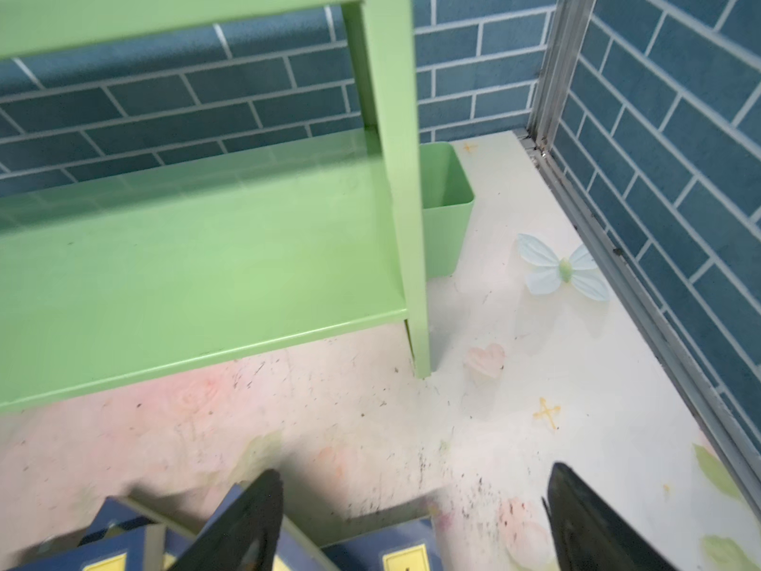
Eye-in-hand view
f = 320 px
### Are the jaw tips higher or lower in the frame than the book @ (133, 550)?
Higher.

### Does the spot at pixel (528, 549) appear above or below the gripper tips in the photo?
Below.

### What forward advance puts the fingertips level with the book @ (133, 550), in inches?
3 in.

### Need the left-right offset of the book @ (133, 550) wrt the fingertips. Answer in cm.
19 cm to the left.

